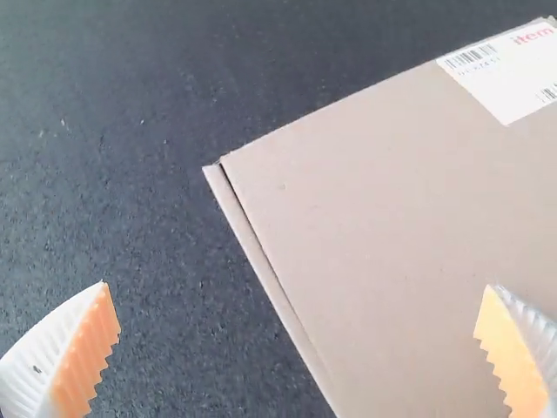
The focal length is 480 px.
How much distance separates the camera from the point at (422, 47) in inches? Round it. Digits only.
11

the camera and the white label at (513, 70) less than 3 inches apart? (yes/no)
No

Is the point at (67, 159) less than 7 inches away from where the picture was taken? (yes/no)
No

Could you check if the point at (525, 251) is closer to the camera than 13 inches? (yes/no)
Yes

